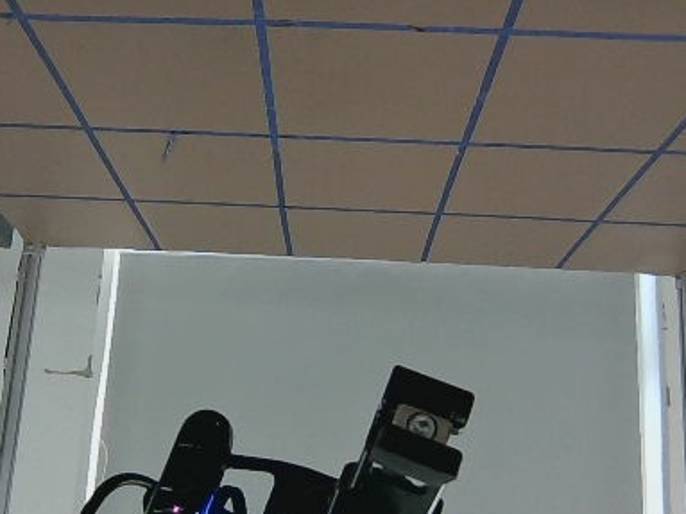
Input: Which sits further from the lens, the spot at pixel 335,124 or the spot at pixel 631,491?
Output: The spot at pixel 631,491
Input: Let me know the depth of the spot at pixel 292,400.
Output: 2.50m
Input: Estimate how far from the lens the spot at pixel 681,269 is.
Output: 1.49m
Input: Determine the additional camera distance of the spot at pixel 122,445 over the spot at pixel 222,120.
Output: 1.44m
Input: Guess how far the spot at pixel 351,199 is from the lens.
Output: 1.24m
